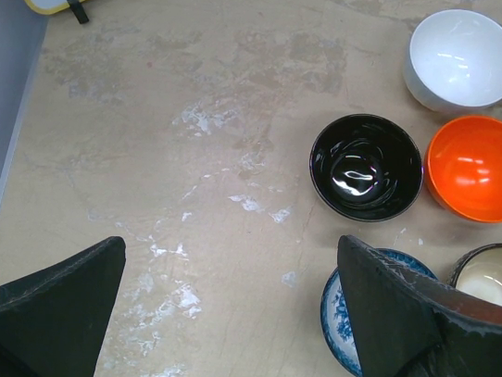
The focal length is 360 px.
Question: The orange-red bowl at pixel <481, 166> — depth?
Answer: 15.2 inches

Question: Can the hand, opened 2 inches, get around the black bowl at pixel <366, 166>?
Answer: nope

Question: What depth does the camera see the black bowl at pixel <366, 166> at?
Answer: 15.5 inches

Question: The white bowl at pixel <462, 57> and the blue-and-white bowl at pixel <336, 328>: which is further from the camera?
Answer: the white bowl

